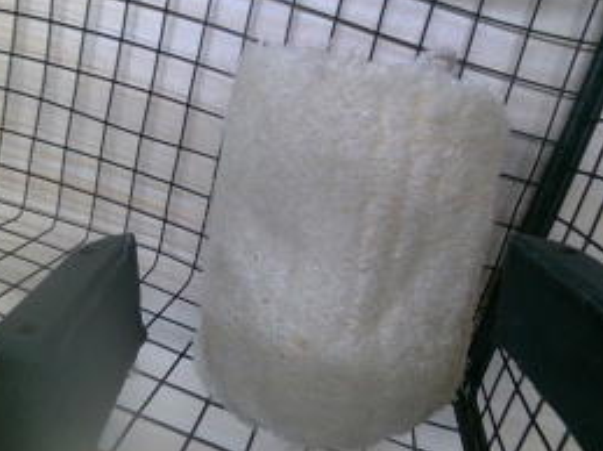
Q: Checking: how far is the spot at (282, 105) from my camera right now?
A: 9.2 cm
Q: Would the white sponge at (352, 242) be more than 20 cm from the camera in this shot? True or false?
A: false
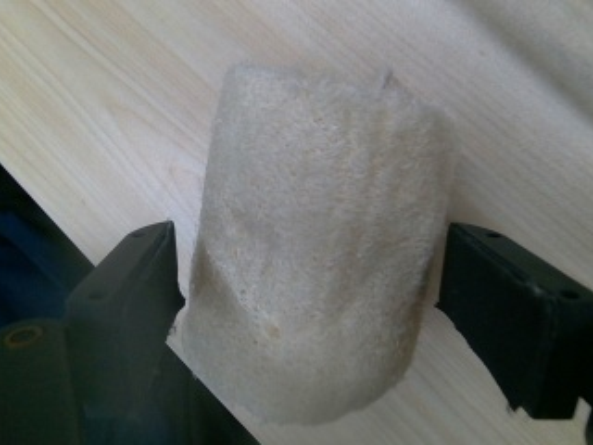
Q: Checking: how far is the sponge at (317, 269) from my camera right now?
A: 7.6 cm
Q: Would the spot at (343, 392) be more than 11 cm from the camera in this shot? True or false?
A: false
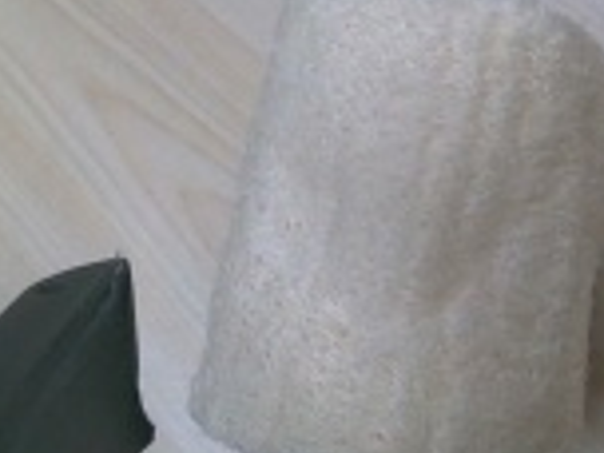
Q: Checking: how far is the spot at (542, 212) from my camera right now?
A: 12.8 cm
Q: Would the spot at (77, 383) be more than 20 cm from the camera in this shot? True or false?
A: false
